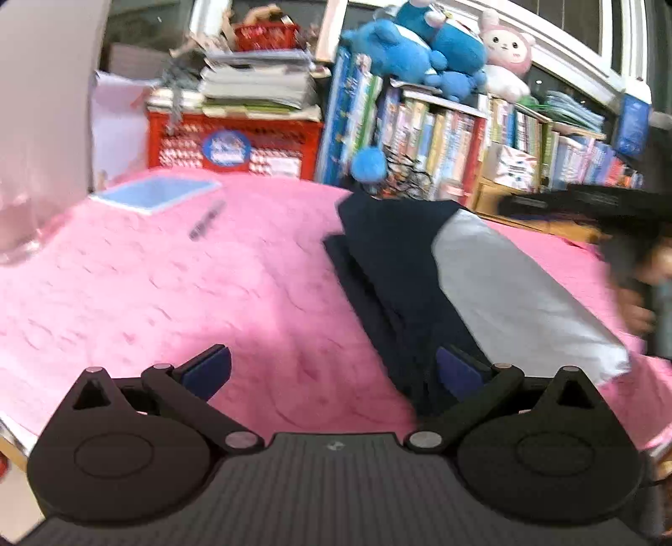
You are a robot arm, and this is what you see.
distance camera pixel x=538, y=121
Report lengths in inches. Around 23.6 in.
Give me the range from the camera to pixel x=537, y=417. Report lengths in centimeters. Around 5.7 cm.
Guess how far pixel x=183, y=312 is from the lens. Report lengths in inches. Around 8.4 in.
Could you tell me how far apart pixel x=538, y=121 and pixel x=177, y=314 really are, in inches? Around 33.1 in.
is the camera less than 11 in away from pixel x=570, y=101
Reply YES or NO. NO.
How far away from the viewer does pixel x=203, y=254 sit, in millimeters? Around 290 mm.
